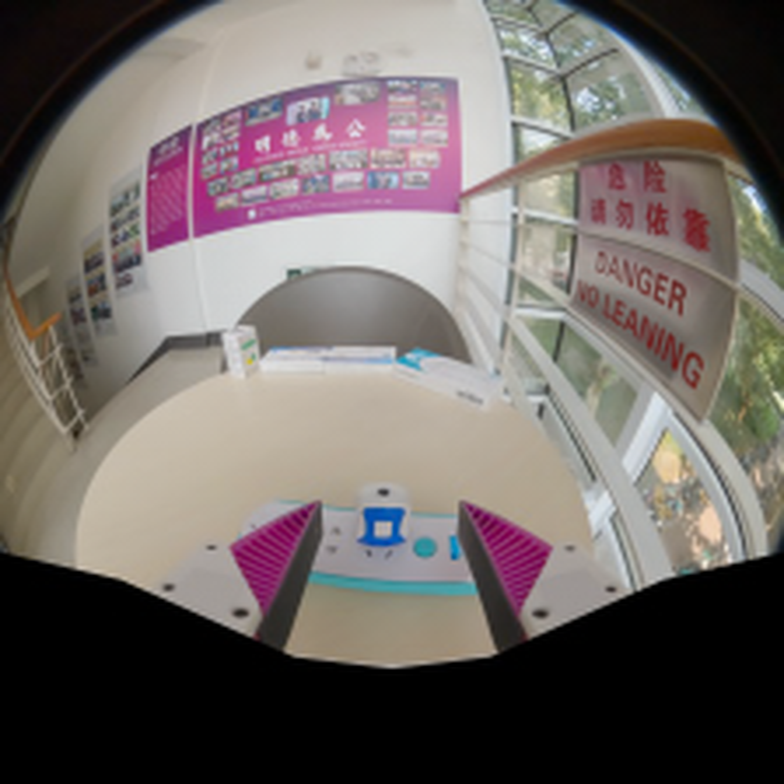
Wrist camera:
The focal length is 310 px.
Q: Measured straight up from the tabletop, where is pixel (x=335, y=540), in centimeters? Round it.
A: 3 cm
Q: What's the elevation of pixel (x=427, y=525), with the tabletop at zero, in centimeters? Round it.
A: 3 cm
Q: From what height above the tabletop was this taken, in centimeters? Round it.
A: 22 cm
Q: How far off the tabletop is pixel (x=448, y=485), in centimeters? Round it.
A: 0 cm
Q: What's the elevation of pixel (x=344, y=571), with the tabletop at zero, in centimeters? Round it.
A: 3 cm
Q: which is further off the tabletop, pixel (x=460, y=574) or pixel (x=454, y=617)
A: Pixel (x=460, y=574)
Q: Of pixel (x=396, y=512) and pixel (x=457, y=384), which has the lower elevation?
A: Pixel (x=457, y=384)
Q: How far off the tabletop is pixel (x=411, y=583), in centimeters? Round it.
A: 2 cm
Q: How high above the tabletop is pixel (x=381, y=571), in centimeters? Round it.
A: 3 cm
